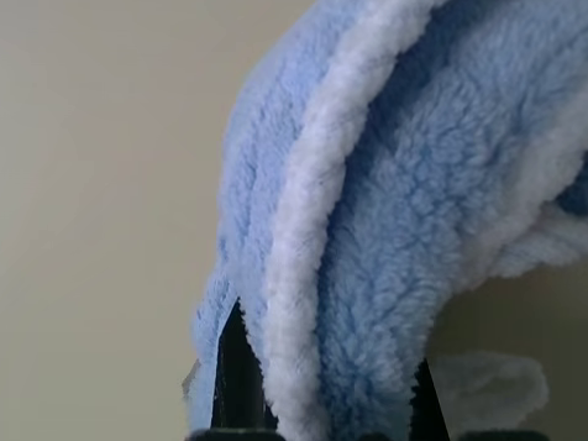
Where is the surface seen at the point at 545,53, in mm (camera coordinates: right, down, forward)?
(40, -27, 80)

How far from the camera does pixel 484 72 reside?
0.08m

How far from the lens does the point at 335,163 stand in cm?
8.2

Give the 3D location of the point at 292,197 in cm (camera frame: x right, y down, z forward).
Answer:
(0.0, -0.4, 8.3)

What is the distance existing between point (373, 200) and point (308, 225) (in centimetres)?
1.3

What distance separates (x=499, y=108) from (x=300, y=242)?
0.04m

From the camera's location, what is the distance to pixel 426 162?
0.09m

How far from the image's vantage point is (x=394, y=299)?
86 millimetres

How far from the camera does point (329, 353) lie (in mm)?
86

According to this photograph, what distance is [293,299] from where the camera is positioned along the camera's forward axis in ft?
0.27

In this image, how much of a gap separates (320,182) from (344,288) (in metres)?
0.02

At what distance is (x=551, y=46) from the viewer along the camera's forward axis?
3.13 inches

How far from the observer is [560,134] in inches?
3.34

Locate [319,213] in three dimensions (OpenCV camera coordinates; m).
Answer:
(0.004, -0.001, 0.083)

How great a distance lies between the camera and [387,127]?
87mm
